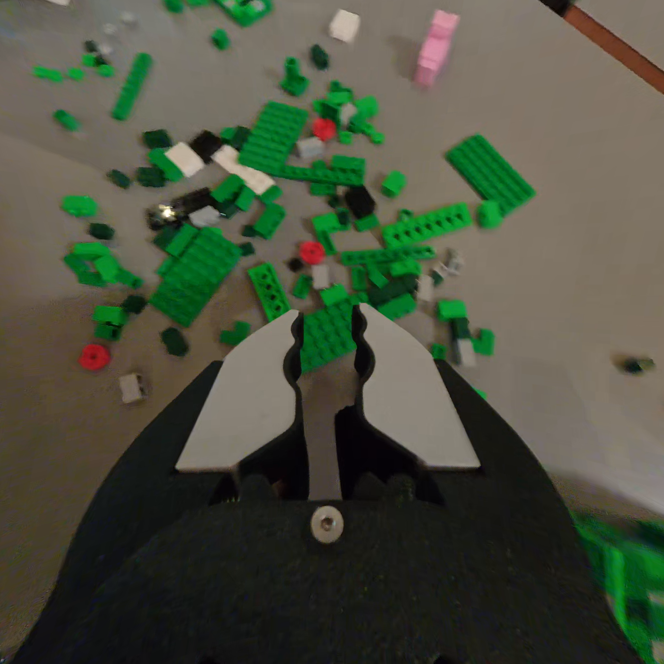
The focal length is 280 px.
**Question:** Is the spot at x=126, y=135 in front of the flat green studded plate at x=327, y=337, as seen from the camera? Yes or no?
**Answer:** No

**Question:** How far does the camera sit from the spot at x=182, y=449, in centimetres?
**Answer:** It's about 6.6 centimetres away.

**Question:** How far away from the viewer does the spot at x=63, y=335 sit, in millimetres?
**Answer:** 183 millimetres or so.

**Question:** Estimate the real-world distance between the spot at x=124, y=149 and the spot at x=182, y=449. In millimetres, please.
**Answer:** approx 254 millimetres

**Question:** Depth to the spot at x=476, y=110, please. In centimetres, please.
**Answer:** Roughly 22.3 centimetres from the viewpoint.

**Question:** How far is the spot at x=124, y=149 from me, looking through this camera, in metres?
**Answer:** The camera is 0.213 metres from the spot at x=124, y=149.

